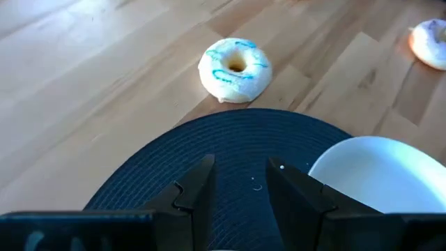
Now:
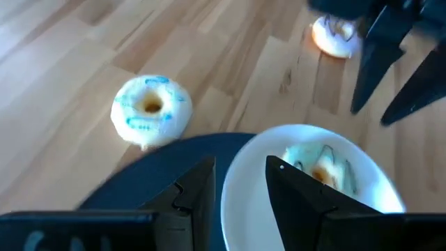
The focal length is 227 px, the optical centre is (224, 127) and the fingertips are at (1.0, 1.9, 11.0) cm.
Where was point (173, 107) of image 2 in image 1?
[256, 70]
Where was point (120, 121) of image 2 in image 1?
[207, 71]
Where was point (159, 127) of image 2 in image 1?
[240, 83]
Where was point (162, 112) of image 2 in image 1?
[244, 72]
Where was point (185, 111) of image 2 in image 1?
[265, 76]
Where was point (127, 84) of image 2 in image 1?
[219, 42]
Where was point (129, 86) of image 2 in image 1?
[221, 43]
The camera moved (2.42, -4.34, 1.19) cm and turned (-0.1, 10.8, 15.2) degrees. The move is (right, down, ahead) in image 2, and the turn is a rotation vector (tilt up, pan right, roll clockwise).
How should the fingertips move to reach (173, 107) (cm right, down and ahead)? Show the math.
Match in image 1: (256, 70)
Lens distortion: small
With the camera's turn undone = (256, 70) rotated by (0.1, -10.8, -15.2) degrees = (197, 69)
Disparity in y = 69 - 107 = -38 px
Pixels from centre = 69 - 127 = -58 px
Depth = (focal length * move down - pixels from centre * move ahead) / disparity = (227 * (-4.34) - (-58) * 1.19) / (-38) = (-985.18 - (-69.02)) / (-38) = -916.16 / (-38) = 24.1 cm
Right of the camera = (x - centre x) * depth / focal length = (173 - 224) * 24.1 / 227 = -5.4 cm
Down from the camera = (y - centre y) * depth / focal length = (107 - 127) * 24.1 / 227 = -2.1 cm
From the fingertips = (right, down, depth) - fingertips = (-5.4, -2.1, 24.1) - (1.0, 1.9, 11.0) = (-6.4, -4.0, 13.1) cm
Would closing now pinch that exact spot? no
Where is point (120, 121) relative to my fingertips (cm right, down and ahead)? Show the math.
Match in image 1: (207, 71)
Lens distortion: small
With the camera's turn undone = (207, 71) rotated by (0.1, -10.8, -15.2) degrees = (148, 81)
Disparity in y = 81 - 121 = -40 px
Pixels from centre = 81 - 127 = -46 px
Depth = (focal length * move down - pixels from centre * move ahead) / disparity = (227 * (-4.34) - (-46) * 1.19) / (-40) = (-985.18 - (-54.74)) / (-40) = -930.44 / (-40) = 23.3 cm
Right of the camera = (x - centre x) * depth / focal length = (120 - 224) * 23.3 / 227 = -10.7 cm
Down from the camera = (y - centre y) * depth / focal length = (121 - 127) * 23.3 / 227 = -0.6 cm
From the fingertips = (right, down, depth) - fingertips = (-10.7, -0.6, 23.3) - (1.0, 1.9, 11.0) = (-11.7, -2.5, 12.3) cm
Would closing now pinch that exact spot? no
